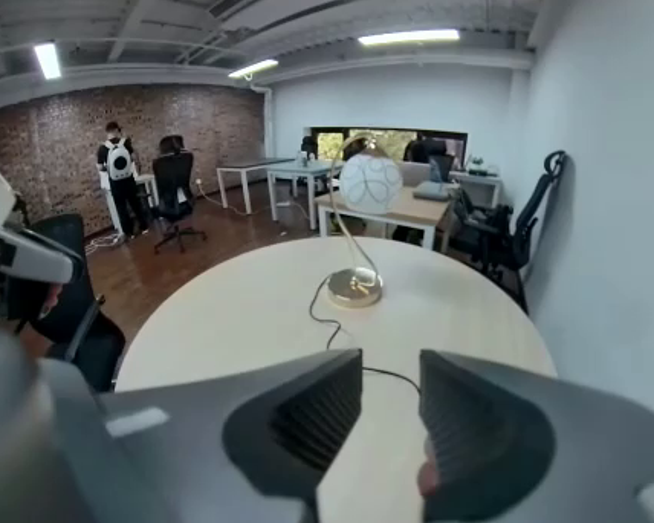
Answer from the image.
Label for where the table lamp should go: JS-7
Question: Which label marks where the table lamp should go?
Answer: JS-7

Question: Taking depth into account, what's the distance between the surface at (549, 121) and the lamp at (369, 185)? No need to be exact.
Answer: 2.0 meters

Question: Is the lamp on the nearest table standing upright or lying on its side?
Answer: The lamp is standing upright.

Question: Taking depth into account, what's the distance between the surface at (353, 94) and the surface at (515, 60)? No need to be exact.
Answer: 2.9 meters

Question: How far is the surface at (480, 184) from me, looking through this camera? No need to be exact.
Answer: 2.5 meters

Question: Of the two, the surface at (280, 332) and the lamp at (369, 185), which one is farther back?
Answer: the surface at (280, 332)

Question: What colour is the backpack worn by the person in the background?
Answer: The backpack is white.

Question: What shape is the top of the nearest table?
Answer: The top of the nearest table is round.

